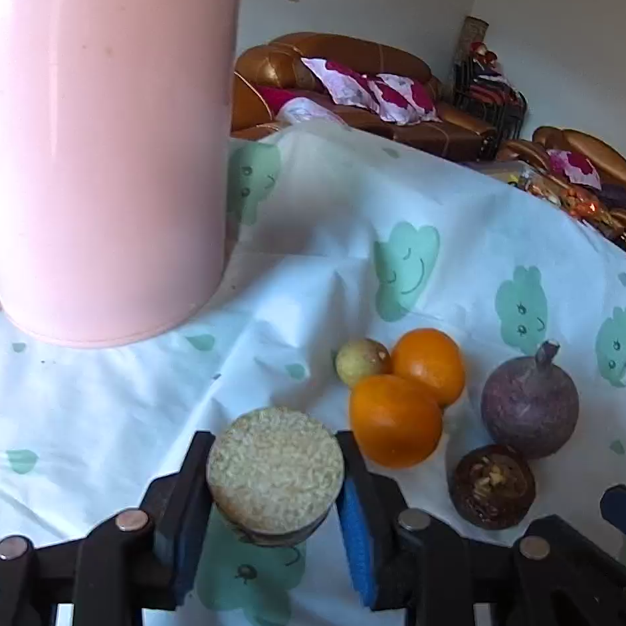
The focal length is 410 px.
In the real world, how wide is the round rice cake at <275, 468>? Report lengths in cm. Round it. approx. 3 cm
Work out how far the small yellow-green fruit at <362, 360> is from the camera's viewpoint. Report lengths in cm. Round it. approx. 17 cm
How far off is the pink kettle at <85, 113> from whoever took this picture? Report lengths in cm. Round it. approx. 12 cm
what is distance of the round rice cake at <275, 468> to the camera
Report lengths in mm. approx. 96 mm
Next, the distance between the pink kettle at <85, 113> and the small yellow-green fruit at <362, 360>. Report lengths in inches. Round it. approx. 6 in
